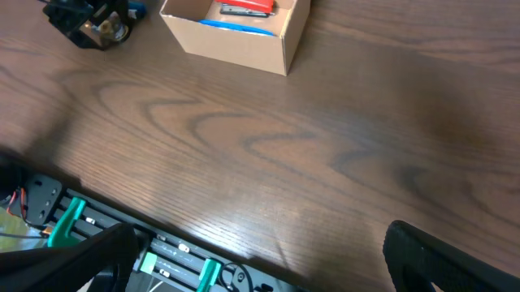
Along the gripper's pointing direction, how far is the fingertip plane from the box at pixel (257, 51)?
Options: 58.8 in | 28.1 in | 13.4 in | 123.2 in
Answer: 13.4 in
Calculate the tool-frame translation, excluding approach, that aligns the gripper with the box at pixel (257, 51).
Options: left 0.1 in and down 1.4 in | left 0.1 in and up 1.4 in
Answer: left 0.1 in and up 1.4 in
